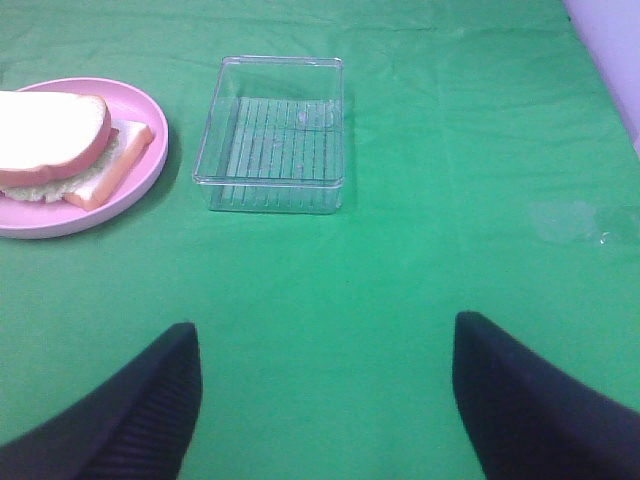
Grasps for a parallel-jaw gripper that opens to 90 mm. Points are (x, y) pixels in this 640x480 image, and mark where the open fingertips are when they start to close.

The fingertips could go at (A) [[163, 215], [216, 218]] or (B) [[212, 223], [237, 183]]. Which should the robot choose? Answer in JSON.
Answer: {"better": "B", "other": "slips"}

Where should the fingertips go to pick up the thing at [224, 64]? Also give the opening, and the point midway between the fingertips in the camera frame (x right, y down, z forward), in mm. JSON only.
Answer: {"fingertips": [[189, 137], [242, 136]], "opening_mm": 53, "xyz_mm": [-106, -86, 509]}

